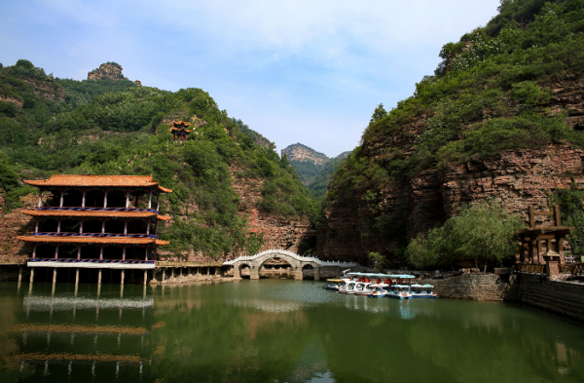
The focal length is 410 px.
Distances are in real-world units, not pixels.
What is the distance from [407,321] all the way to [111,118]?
71053 mm

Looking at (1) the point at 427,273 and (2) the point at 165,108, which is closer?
(1) the point at 427,273

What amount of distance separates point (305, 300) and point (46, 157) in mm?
51352

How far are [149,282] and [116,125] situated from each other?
47104 millimetres

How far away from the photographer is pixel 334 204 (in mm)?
54062

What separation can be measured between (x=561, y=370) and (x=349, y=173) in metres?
39.3

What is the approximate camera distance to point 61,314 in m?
21.3

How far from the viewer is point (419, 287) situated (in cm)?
3089

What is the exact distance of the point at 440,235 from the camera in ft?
102

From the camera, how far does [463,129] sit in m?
37.7

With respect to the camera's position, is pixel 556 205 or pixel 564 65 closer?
pixel 556 205

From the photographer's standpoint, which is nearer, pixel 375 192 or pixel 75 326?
pixel 75 326

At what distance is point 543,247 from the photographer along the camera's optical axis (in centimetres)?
2786

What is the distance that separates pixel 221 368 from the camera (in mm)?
13125

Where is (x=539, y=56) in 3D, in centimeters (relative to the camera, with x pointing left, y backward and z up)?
(-2402, -3981, 1312)

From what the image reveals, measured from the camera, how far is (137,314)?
22.2m

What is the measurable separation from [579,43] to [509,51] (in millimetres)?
11237

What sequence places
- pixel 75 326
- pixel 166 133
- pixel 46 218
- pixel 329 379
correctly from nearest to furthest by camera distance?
pixel 329 379
pixel 75 326
pixel 46 218
pixel 166 133

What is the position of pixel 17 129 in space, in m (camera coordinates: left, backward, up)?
(46.96, -70.12, 10.64)

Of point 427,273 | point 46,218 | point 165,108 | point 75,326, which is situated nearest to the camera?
point 75,326

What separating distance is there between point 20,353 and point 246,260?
38251 millimetres

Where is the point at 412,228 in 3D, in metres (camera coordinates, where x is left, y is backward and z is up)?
(-10.65, -36.38, -3.28)

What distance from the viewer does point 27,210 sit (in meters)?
39.6
